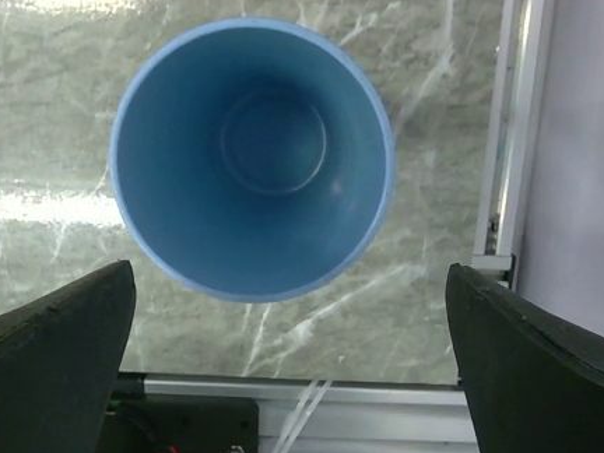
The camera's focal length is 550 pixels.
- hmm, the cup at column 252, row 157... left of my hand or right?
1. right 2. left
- 2
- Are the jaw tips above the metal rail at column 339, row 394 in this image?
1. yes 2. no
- 1
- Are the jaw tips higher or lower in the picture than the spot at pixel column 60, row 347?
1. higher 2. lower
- 1
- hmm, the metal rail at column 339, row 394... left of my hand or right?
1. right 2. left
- 1
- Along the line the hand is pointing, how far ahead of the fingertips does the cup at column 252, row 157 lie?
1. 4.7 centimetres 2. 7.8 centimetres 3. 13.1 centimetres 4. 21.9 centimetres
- 3
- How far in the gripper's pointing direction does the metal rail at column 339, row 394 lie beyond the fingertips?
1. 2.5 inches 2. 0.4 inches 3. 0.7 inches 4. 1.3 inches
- 1
